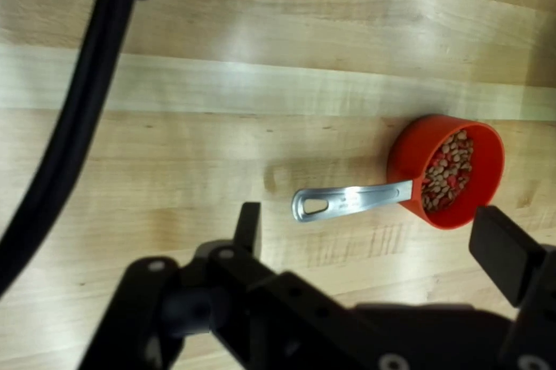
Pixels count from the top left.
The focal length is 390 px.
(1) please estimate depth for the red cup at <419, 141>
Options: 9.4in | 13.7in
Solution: 9.4in
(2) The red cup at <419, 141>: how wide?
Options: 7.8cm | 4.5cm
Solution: 7.8cm
